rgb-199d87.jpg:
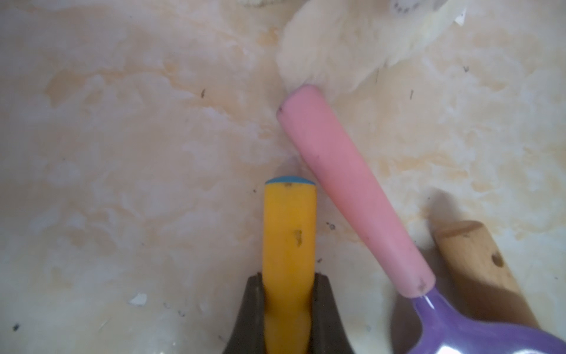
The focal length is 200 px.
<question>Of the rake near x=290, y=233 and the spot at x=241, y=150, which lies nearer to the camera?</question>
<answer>rake near x=290, y=233</answer>
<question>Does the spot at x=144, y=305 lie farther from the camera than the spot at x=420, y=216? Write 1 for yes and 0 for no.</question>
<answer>0</answer>
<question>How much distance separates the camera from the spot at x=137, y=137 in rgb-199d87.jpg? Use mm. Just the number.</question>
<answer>103</answer>
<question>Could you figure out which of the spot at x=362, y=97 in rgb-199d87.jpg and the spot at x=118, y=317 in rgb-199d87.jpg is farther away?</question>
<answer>spot at x=362, y=97 in rgb-199d87.jpg</answer>
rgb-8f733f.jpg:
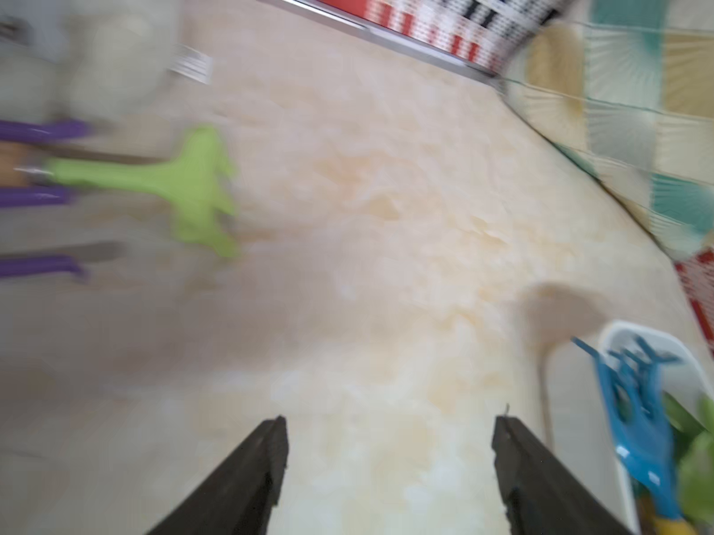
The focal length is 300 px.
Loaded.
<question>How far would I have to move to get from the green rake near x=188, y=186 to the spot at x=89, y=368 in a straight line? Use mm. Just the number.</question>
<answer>101</answer>
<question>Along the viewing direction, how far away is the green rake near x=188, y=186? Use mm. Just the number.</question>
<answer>183</answer>
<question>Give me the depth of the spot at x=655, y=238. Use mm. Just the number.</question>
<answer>424</answer>
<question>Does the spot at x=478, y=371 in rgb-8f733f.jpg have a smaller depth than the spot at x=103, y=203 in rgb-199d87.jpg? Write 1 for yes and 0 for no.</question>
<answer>0</answer>
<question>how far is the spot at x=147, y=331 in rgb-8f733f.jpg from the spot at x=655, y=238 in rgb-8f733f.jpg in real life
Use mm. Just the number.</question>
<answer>639</answer>
